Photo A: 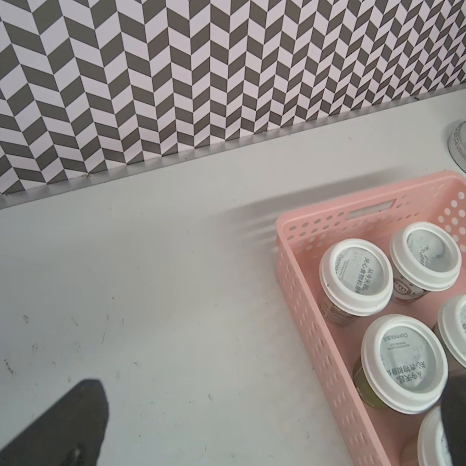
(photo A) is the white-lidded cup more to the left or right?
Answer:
right
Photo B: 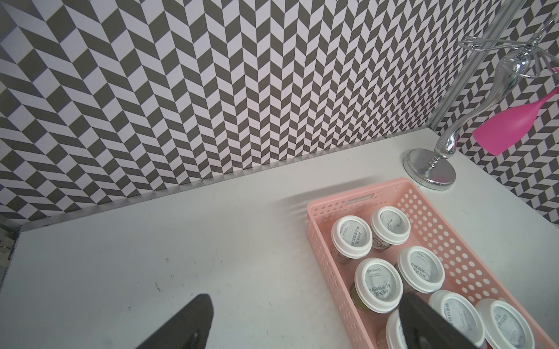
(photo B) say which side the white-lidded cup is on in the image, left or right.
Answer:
right
